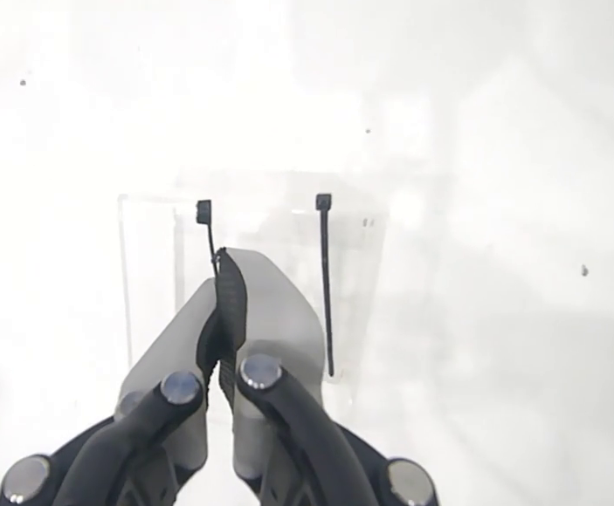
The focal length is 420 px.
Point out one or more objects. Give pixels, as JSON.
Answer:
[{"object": "thin black zip tie", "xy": [205, 209]}]

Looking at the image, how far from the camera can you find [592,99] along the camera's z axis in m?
0.149

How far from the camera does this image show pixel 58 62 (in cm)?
15.9

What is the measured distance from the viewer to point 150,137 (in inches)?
6.50

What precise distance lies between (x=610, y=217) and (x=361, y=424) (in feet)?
0.411

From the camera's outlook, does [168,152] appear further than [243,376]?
Yes

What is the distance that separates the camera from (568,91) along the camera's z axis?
149mm

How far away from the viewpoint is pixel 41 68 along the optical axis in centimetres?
16.1

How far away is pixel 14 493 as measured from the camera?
5.5 cm

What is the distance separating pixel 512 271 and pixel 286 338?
10.9 centimetres

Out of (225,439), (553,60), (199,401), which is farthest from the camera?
(225,439)

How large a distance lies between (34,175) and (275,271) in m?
0.148

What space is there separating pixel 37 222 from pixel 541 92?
217 mm

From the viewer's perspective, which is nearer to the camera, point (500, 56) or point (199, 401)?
point (199, 401)

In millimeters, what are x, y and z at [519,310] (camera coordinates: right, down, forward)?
(80, 23, 171)

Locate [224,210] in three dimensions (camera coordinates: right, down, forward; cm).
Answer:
(-3.6, -1.9, 17.2)

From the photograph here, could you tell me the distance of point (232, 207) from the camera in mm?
171

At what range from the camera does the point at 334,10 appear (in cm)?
14.7
